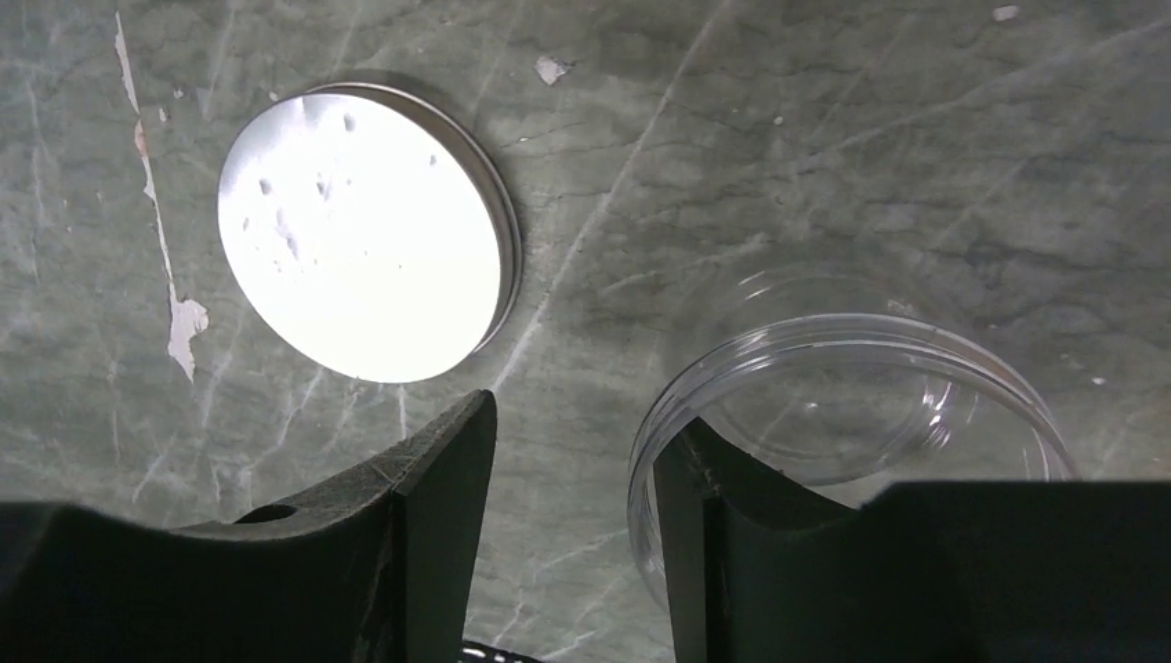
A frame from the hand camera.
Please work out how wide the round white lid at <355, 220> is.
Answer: roughly 3.2 inches
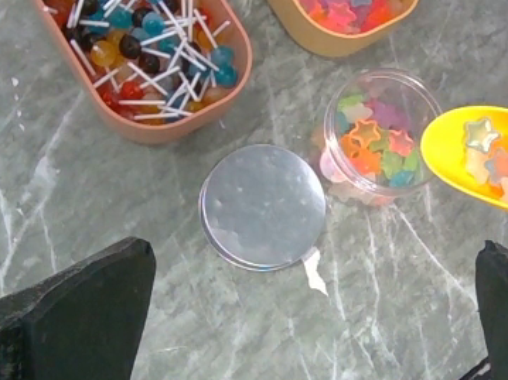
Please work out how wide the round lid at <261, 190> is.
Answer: roughly 3.2 inches
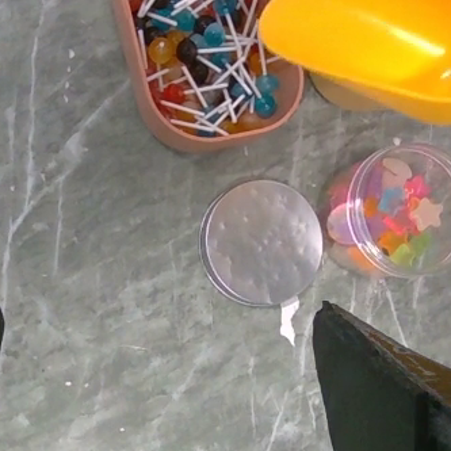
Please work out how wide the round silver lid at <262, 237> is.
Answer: roughly 3.3 inches
